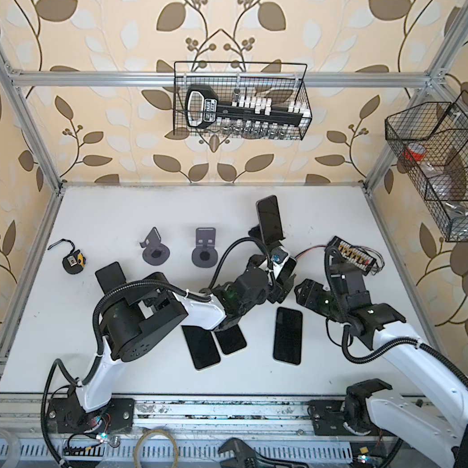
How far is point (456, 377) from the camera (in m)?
0.469
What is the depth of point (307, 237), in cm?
107.9
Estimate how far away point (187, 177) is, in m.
1.249
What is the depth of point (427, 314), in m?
0.963
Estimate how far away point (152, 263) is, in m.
1.021
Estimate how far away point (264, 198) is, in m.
0.961
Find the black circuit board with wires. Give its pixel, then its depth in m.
(367, 257), 1.012 m
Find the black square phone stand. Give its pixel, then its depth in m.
(111, 276), 0.881 m
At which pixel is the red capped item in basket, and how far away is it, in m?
(418, 152), 0.894 m
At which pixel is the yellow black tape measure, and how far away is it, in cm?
(77, 260), 98.8 cm
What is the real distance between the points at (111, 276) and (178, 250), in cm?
24.5
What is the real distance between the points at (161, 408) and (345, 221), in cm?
83.6
